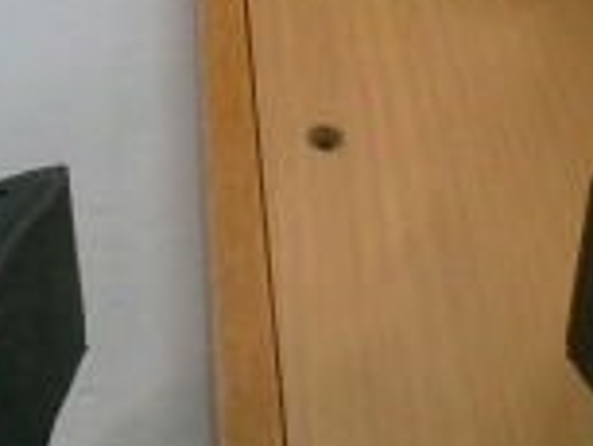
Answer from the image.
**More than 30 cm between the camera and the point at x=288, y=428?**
no

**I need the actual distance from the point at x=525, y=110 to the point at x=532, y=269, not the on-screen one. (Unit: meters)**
0.033 m

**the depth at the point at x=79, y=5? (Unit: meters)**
0.182 m

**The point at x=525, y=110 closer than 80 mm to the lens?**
no

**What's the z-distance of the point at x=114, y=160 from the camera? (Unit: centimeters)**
16.0 cm

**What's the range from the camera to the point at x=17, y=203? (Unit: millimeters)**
92 mm

